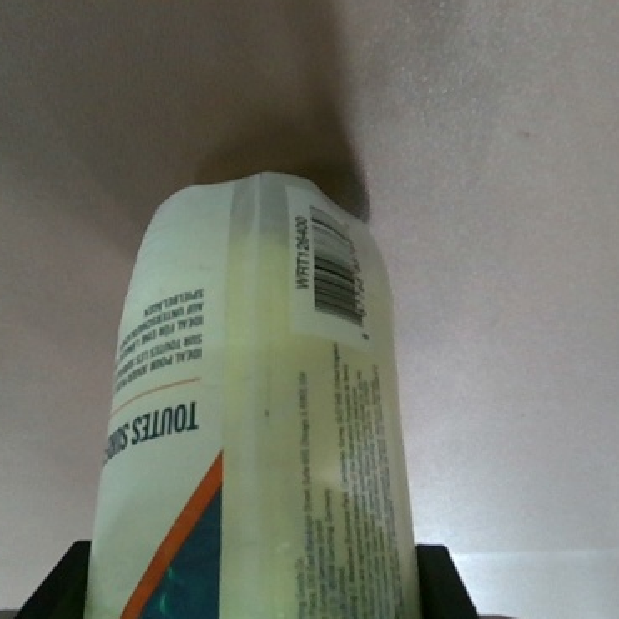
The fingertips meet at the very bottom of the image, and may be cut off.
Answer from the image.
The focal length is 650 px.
**Checking: how far is the can located at (x=254, y=489) from my camera right now?**
4.4 in

**What vertical jog, in the tool frame, puts the fingertips in line with the can located at (x=254, y=489)?**
up: 1.6 in

